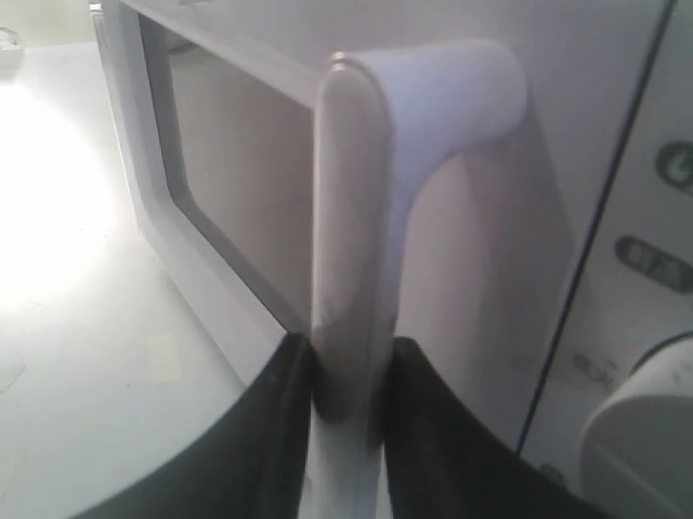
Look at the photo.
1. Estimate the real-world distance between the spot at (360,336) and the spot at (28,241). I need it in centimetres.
38.4cm
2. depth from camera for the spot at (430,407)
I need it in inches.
3.4in
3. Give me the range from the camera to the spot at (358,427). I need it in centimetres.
11.6cm
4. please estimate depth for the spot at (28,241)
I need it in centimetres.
40.2cm
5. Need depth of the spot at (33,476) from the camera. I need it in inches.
9.7in
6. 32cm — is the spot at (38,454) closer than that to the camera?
yes
